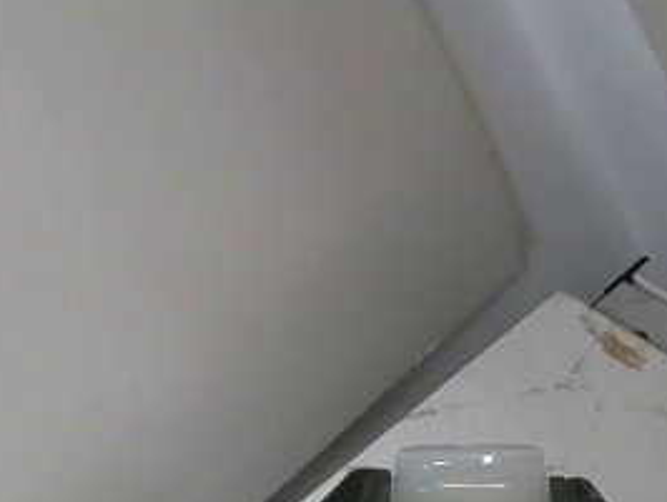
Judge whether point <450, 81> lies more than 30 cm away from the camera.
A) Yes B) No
A
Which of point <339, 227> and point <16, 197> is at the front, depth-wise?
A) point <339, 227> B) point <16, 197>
B
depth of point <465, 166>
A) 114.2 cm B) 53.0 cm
B
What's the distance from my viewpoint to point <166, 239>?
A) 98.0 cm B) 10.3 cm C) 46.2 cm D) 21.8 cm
C
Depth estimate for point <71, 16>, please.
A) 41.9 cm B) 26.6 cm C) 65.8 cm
A
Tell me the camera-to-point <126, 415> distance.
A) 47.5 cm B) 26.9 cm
A
